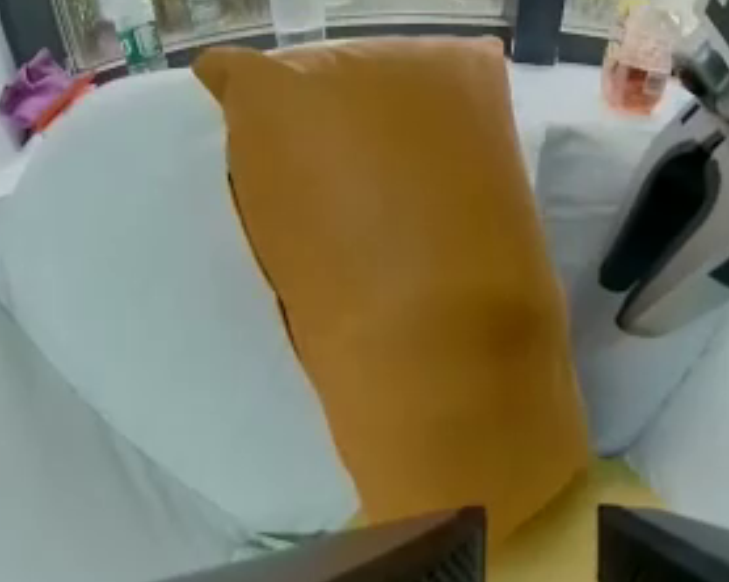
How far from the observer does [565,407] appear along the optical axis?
0.254 m

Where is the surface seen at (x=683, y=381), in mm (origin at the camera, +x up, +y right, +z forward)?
(-90, 299, 289)

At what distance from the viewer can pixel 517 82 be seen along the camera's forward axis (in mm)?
524

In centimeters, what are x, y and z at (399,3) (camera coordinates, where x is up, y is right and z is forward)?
(52.0, 2.3, 66.4)

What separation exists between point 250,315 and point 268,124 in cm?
12.7

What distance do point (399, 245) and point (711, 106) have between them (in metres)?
0.170

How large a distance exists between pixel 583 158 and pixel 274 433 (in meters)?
0.359

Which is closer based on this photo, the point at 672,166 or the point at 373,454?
the point at 672,166

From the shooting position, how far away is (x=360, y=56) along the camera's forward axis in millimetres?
220

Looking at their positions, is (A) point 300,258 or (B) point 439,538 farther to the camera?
(A) point 300,258

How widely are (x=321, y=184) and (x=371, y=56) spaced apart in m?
0.080

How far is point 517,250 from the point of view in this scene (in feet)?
0.772

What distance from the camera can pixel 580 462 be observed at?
0.264 meters

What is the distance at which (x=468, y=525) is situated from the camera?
0.285ft

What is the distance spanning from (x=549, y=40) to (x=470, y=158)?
0.526 m

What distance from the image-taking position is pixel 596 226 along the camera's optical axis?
0.310m

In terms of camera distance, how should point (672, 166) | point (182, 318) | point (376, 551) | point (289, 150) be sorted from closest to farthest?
point (376, 551)
point (672, 166)
point (289, 150)
point (182, 318)

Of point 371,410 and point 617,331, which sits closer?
point 371,410

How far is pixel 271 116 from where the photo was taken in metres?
0.218

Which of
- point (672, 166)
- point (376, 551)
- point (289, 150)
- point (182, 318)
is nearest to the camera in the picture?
point (376, 551)

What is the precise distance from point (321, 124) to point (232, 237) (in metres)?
0.095

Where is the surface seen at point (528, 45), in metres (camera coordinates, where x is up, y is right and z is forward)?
(0.420, 0.236, 0.571)

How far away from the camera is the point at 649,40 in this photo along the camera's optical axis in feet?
1.214
